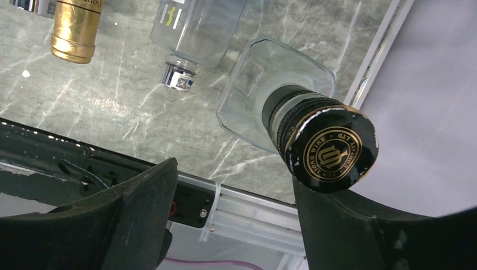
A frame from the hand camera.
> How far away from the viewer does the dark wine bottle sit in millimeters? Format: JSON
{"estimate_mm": 71}
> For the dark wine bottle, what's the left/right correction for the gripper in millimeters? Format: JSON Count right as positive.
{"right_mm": 29}
